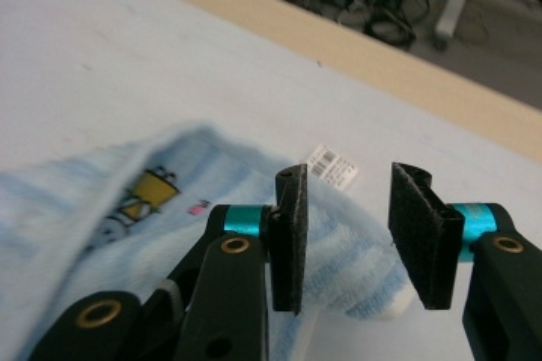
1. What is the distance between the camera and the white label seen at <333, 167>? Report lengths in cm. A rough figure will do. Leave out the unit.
18
